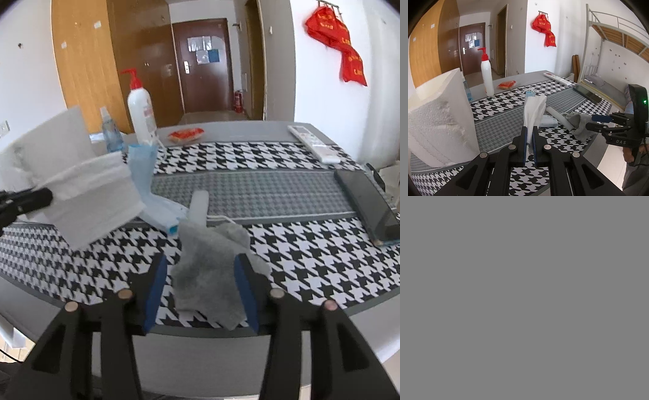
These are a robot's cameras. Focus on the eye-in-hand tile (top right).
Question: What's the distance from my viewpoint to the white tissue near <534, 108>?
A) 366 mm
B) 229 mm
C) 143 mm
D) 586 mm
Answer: C) 143 mm

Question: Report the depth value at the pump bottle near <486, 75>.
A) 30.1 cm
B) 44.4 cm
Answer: A) 30.1 cm

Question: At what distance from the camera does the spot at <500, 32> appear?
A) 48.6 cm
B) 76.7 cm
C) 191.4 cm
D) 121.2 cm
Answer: C) 191.4 cm

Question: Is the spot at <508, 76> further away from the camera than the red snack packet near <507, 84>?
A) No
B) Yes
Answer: B) Yes

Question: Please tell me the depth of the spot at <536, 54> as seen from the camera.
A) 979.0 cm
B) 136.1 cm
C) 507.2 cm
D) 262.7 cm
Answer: B) 136.1 cm

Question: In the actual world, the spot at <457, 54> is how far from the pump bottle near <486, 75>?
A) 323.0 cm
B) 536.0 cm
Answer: A) 323.0 cm

